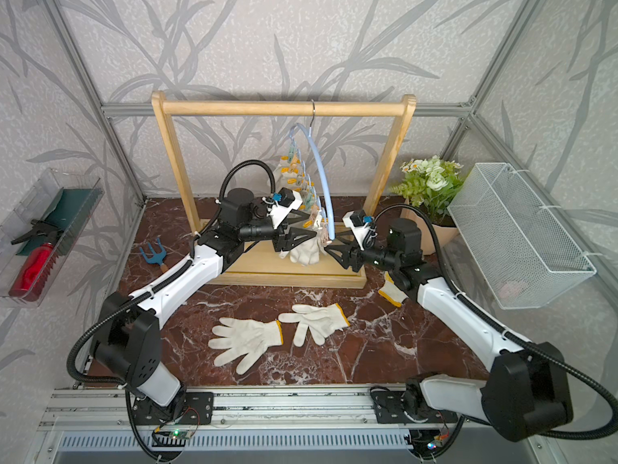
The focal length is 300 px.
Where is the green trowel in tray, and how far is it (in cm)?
(69, 208), 77.1 cm
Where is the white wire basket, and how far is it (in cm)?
(521, 250), 64.8 cm
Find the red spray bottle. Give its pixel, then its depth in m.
(32, 274), 0.601 m
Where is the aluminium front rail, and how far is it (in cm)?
(280, 409), 76.4 cm
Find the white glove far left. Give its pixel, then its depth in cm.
(250, 340), 85.5 cm
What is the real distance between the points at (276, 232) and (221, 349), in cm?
41.4
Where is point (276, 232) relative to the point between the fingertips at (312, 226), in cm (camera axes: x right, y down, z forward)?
-8.9, 1.3, -5.6
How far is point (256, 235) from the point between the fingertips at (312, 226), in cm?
14.5
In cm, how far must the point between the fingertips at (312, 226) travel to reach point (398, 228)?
19.1
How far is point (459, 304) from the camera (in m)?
0.519
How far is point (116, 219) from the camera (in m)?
1.108
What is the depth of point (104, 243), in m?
1.017
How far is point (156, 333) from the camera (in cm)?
44.8
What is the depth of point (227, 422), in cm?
74.4
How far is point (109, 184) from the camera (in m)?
1.054
